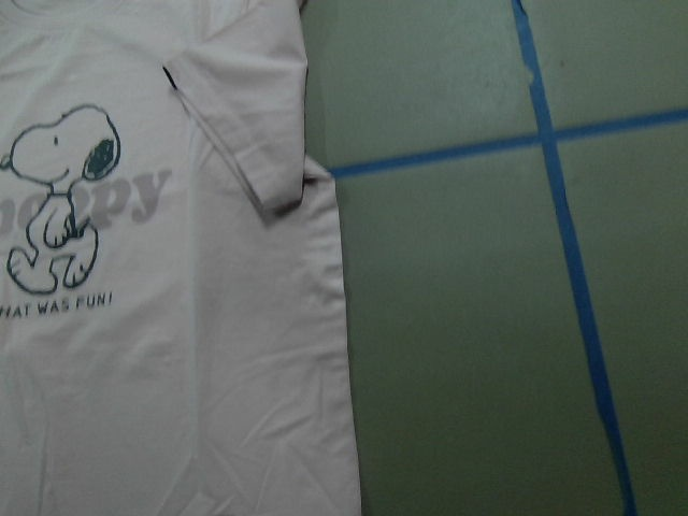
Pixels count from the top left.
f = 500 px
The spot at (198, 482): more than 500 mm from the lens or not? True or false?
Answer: False.
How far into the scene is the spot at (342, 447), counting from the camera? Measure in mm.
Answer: 334 mm.
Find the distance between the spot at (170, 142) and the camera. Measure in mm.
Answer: 421 mm.
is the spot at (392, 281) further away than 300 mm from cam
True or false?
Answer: True.
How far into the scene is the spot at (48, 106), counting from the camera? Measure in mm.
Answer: 458 mm.
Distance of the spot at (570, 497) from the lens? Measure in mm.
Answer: 301 mm.
